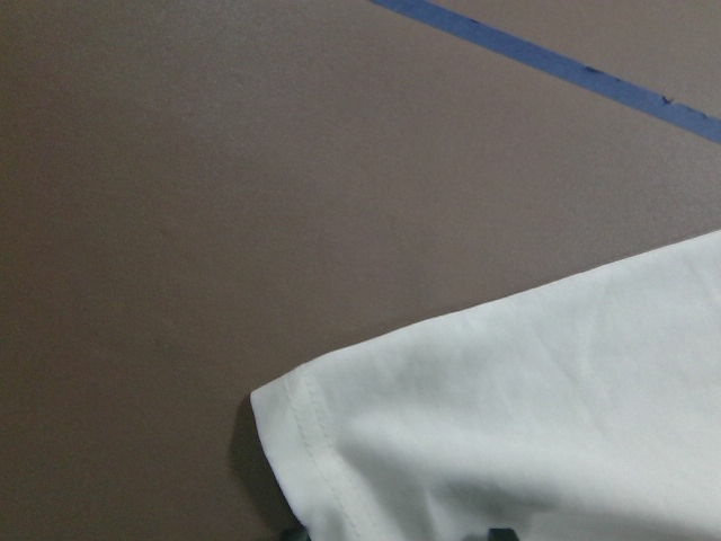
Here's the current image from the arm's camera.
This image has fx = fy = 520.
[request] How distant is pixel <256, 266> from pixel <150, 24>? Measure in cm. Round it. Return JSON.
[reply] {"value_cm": 11}
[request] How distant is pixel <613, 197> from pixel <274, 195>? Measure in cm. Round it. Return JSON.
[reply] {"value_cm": 12}
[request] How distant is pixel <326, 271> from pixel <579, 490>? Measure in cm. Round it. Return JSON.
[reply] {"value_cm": 10}
